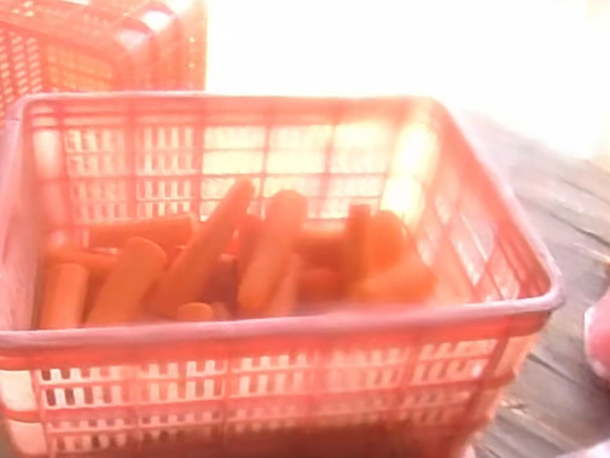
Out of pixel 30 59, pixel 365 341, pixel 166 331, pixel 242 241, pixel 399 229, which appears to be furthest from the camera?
pixel 30 59

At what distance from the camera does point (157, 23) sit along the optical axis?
3.194ft

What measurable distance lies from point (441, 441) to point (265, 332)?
0.875 ft

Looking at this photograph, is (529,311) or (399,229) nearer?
(529,311)

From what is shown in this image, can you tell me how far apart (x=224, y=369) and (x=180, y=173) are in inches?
12.07

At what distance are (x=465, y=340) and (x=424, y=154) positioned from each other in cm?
31.6

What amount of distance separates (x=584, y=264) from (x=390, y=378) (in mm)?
564

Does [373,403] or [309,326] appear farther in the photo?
[373,403]

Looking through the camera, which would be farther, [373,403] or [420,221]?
[420,221]

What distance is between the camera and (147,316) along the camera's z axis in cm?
78.3

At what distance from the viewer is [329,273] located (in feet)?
2.662

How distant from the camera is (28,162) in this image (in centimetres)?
72.6

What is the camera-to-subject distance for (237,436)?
0.666m

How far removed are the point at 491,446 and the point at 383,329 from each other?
11.70 inches

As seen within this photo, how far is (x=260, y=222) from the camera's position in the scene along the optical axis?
84.1 cm

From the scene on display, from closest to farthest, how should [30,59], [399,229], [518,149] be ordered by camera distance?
1. [399,229]
2. [30,59]
3. [518,149]

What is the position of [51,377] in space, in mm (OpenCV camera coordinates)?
(-207, 121, 553)

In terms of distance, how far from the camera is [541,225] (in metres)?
1.098

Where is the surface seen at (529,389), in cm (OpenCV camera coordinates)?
(28.0, 20.3, 92.1)

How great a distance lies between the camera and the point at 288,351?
1.911 feet

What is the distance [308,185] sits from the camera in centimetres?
89.2

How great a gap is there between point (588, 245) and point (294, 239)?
0.512m

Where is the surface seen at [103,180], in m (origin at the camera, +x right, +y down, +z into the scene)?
(-0.241, -0.058, 0.817)
